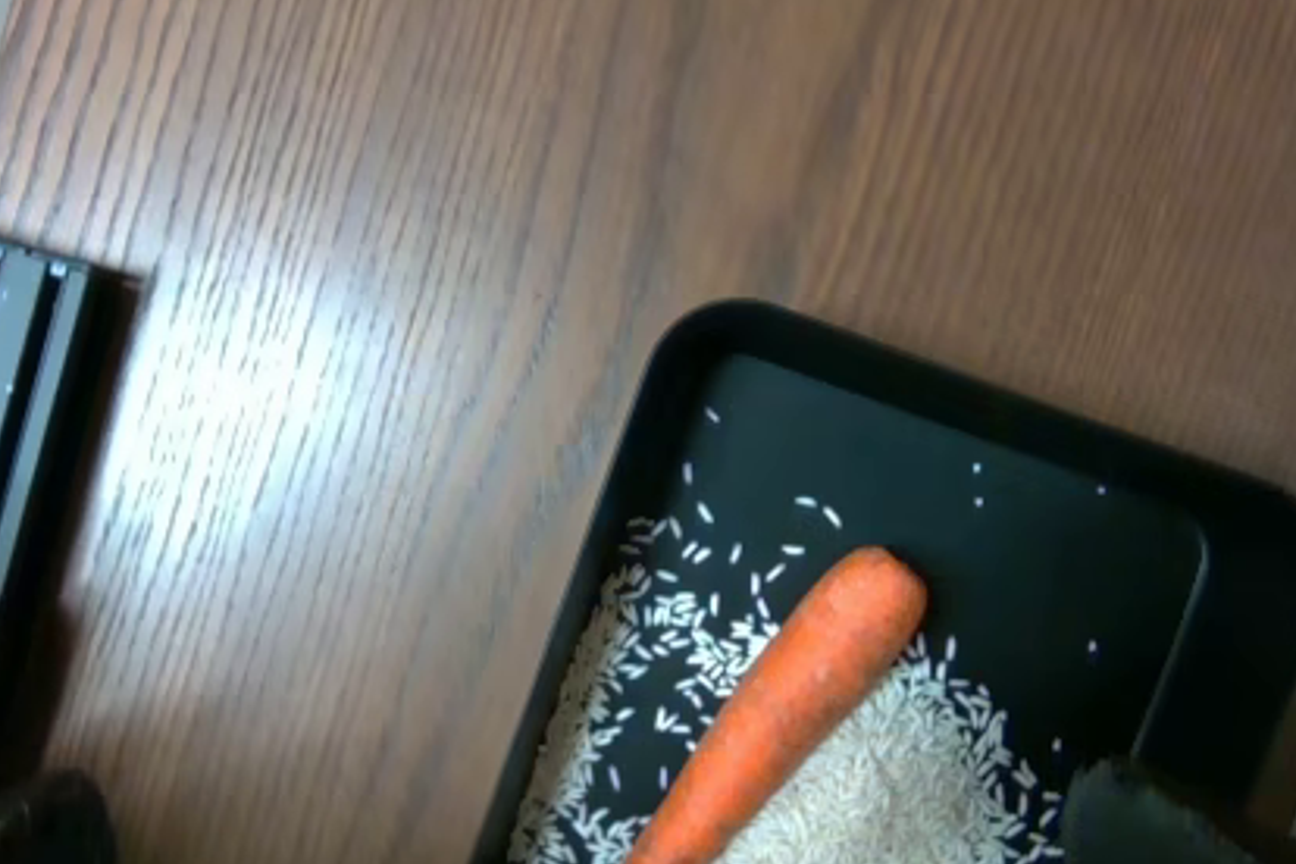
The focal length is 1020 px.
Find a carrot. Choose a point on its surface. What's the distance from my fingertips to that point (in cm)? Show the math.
Where the fingertips would meet: pixel (580, 819), depth ~ 9.5 cm
Carrot: pixel (821, 665), depth ~ 28.0 cm
Forward = object depth - fingertip depth = 28.0 - 9.5 = 18.5 cm
Right of the fingertips ~ 6.5 cm
Down from the fingertips ~ 2.3 cm
Distance = sqrt(forward**2 + right**2 + down**2) = sqrt(18.5**2 + 6.5**2 + 2.3**2) = 19.7 cm
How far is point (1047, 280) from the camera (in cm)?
30.1
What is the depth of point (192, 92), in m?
0.309
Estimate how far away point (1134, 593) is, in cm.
29.9
